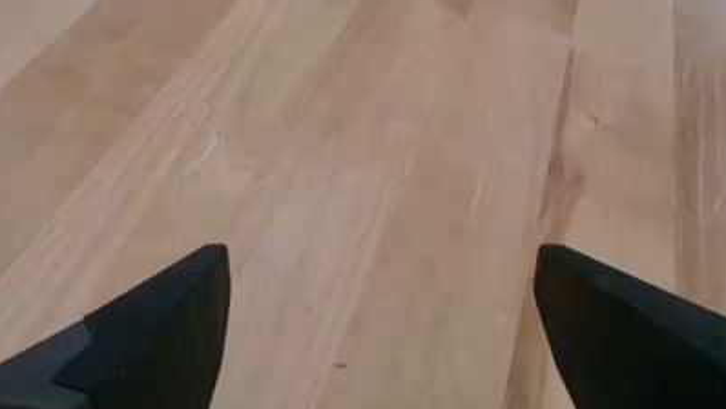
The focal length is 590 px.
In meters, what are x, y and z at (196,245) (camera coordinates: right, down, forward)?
(-0.050, 0.012, 0.174)

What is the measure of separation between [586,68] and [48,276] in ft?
0.735

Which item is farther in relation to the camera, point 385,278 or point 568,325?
point 385,278

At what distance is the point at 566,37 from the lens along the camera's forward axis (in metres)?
0.271

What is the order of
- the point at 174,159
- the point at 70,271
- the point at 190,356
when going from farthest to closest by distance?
the point at 174,159, the point at 70,271, the point at 190,356

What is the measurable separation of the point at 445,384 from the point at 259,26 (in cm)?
15.5

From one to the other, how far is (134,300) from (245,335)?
8.3cm

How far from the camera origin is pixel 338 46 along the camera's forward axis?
23.7cm

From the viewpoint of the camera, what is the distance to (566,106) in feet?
0.796

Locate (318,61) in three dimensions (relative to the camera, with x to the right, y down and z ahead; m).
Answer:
(-0.018, -0.057, 0.230)

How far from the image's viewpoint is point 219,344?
102 millimetres

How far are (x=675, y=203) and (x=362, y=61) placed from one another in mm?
128

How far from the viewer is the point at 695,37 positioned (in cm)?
29.0

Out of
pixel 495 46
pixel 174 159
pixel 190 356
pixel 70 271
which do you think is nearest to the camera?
pixel 190 356

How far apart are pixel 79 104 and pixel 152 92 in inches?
0.98

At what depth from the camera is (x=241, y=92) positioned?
213 mm

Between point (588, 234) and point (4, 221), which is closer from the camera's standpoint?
point (4, 221)

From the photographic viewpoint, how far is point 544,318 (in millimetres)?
105

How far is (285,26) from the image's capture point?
0.239 m

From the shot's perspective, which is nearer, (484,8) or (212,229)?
(212,229)

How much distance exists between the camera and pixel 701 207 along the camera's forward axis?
224 mm

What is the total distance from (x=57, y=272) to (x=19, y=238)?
0.67 inches

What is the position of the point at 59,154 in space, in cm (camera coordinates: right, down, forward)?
(-9.7, -1.6, 18.2)
